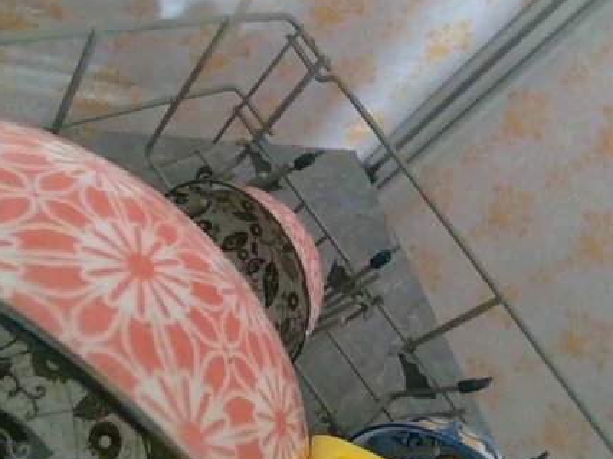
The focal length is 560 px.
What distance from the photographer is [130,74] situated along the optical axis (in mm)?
409

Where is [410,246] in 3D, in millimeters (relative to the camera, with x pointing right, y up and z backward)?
(121, -21, -658)

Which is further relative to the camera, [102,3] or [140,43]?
[140,43]

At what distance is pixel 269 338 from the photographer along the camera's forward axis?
0.265 feet

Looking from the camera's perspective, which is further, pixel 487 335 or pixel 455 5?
pixel 487 335

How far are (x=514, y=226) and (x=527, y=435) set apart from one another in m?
0.212

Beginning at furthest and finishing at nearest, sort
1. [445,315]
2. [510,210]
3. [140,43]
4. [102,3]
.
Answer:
[445,315], [510,210], [140,43], [102,3]

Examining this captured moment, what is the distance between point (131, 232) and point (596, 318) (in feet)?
1.752

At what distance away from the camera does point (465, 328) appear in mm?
612

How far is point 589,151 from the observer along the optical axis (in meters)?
0.513

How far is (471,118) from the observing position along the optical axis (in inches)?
23.39

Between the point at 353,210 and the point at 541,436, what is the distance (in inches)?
11.53

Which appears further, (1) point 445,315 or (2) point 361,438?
(1) point 445,315

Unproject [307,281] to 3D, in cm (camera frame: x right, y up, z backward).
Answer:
(0.0, -2.6, -27.8)

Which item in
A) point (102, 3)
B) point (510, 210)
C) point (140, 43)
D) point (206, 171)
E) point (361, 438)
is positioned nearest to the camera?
point (361, 438)

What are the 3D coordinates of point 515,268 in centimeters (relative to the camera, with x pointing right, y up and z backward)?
(21.1, -3.9, -56.7)

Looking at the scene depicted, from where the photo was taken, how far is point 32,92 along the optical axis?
0.387 meters

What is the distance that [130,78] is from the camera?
1.355 feet

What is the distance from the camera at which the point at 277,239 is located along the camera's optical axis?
0.943 ft

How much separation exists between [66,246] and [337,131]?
54.6 cm

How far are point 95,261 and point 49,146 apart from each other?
23mm

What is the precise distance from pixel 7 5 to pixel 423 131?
1.369ft

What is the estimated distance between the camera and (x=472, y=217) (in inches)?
23.68
